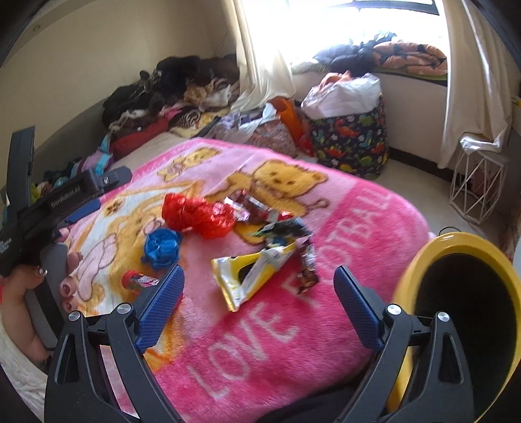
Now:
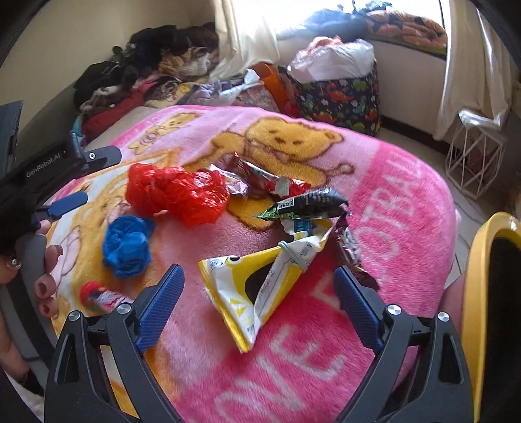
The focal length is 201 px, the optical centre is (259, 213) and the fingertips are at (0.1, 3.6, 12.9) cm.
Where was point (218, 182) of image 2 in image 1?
[228, 211]
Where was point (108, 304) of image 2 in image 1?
[146, 282]
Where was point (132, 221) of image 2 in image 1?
[167, 232]
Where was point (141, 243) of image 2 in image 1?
[174, 246]
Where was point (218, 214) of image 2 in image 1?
[226, 232]
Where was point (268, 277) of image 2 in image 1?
[251, 269]
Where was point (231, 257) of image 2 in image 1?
[231, 256]
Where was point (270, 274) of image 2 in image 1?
[253, 268]
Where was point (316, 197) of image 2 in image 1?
[287, 223]
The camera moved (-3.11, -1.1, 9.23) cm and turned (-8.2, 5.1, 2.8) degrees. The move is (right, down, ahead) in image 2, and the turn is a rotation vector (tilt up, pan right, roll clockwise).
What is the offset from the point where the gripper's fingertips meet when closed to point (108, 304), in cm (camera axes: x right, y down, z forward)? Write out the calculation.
In image 1: (146, 282)
Lens distortion: too large to triangulate
Estimated depth ~ 11.9 cm
Right of the camera ~ -12.6 cm
Down from the camera ~ 7.6 cm
Offset = (right, down, depth) - fingertips = (-12.6, 7.6, 11.9) - (0.1, 3.6, 12.9) = (-12.7, 4.0, -1.0) cm
Would the fingertips close on that exact spot? no
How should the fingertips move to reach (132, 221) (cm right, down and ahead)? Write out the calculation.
In image 1: (167, 232)
Lens distortion: too large to triangulate
Estimated depth ~ 17.5 cm
Right of the camera ~ -13.0 cm
Down from the camera ~ 0.8 cm
Offset = (right, down, depth) - fingertips = (-13.0, 0.8, 17.5) - (0.1, 3.6, 12.9) = (-13.1, -2.8, 4.6) cm
Would the fingertips close on that exact spot? no
